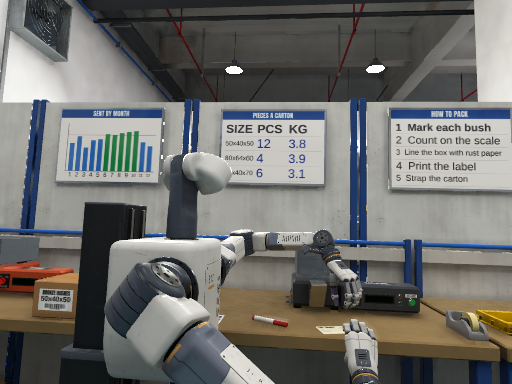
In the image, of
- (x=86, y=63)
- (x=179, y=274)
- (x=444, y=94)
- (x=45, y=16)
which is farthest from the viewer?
(x=444, y=94)

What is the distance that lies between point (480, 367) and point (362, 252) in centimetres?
73.8

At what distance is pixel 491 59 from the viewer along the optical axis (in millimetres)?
3404

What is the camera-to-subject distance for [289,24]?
247.30 inches

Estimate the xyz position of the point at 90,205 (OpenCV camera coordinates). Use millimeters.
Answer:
(-365, 30, 731)

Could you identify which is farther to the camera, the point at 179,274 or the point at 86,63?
the point at 86,63

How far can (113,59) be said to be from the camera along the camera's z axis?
5046mm

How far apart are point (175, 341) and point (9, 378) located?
2.004m

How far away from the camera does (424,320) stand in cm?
122.4

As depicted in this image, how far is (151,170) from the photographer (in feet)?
6.072

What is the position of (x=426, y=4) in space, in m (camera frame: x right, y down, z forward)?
(2.888, -3.176, 5.609)

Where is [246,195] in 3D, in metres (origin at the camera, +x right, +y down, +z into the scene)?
(-0.052, 0.019, 1.812)

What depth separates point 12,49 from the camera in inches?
125.65

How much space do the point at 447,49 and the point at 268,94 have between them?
13.373ft

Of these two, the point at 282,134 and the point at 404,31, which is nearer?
the point at 282,134

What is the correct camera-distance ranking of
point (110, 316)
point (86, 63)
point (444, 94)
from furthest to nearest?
1. point (444, 94)
2. point (86, 63)
3. point (110, 316)

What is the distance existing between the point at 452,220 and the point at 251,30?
594.5 centimetres

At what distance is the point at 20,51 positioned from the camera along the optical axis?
10.786 feet

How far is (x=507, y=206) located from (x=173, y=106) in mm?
1859

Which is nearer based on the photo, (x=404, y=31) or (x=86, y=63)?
(x=86, y=63)

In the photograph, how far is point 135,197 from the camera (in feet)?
6.115

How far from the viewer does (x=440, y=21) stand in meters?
5.178

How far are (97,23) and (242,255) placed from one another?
15.487 ft
